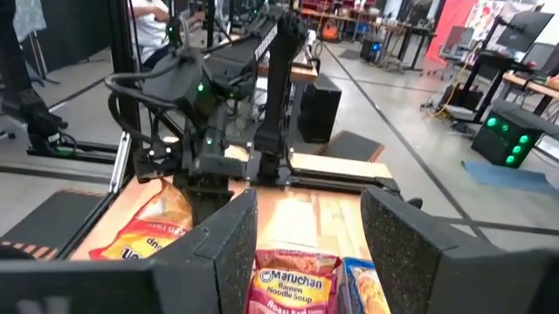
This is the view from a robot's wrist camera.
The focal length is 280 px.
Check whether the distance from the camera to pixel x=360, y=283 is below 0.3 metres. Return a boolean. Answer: false
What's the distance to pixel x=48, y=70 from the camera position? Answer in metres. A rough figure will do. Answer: 3.6 metres
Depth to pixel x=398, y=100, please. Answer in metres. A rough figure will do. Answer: 4.5 metres
